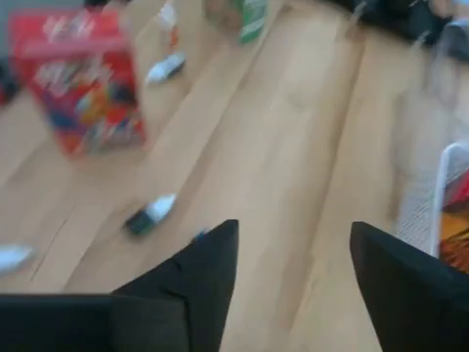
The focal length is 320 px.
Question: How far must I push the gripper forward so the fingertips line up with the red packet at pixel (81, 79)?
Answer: 5.7 in

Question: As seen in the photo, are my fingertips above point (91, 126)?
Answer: no

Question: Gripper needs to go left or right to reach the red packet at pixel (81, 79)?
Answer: left

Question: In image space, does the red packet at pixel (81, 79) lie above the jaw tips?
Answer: yes

